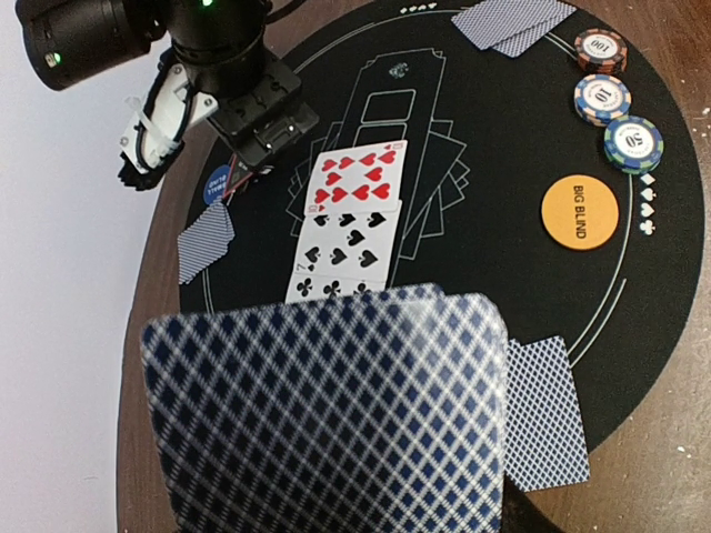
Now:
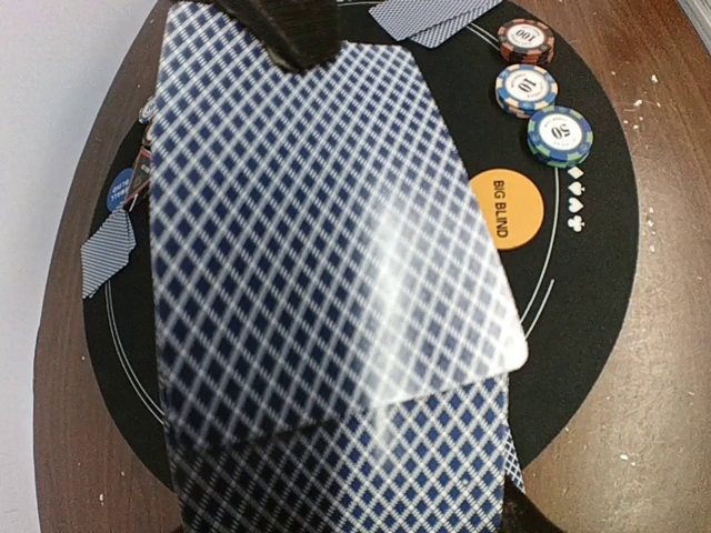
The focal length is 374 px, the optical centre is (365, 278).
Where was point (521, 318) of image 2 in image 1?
[595, 314]
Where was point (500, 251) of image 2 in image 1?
[578, 251]
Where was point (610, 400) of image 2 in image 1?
[672, 393]
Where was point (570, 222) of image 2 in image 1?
[642, 226]
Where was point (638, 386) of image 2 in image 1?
[697, 382]
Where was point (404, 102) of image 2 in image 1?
moved
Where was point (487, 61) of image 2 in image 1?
[565, 71]
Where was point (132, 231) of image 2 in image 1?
[231, 223]
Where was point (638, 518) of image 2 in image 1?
[689, 509]
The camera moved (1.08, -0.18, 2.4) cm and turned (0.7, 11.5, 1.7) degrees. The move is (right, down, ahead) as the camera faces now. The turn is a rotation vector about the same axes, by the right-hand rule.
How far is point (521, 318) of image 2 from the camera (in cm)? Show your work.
In image 1: (595, 314)
Lens distortion: too large to triangulate
Depth ≈ 18.2 cm
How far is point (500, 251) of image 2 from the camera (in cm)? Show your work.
In image 1: (578, 251)
Lens distortion: too large to triangulate
Depth ≈ 19.4 cm
